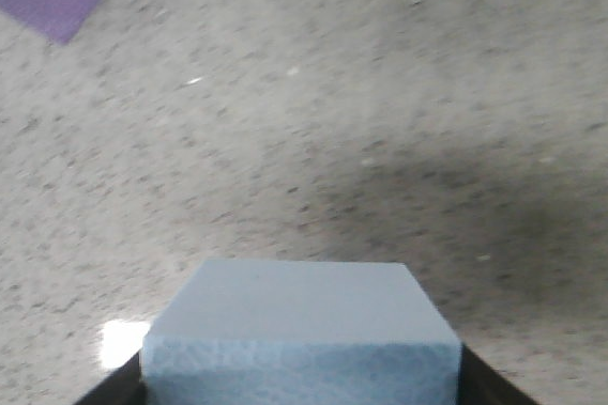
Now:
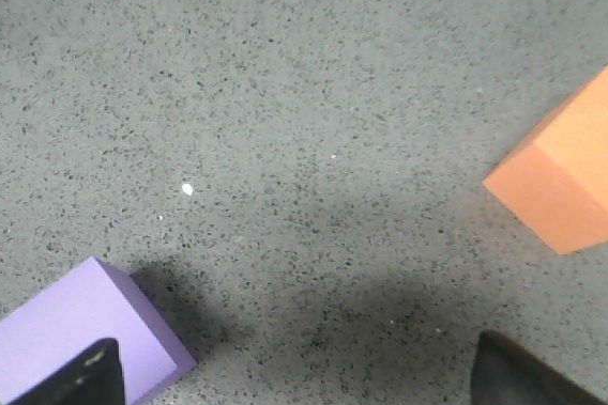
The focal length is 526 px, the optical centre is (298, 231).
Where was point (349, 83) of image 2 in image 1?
out of view
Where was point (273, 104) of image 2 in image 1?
out of view
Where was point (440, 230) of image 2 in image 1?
out of view
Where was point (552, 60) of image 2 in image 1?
out of view
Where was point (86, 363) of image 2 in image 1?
on the gripper
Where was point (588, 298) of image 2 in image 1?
out of view
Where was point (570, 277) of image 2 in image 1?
out of view
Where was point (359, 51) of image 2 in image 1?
out of view
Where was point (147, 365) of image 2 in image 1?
out of view
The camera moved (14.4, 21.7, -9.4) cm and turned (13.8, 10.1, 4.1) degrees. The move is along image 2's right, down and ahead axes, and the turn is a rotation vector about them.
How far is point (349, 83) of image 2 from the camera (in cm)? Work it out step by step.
Match in image 1: out of view, so can't triangulate
Estimated depth ≈ 31.1 cm
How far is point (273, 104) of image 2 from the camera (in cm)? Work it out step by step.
Match in image 1: out of view, so can't triangulate
Estimated depth ≈ 30.5 cm
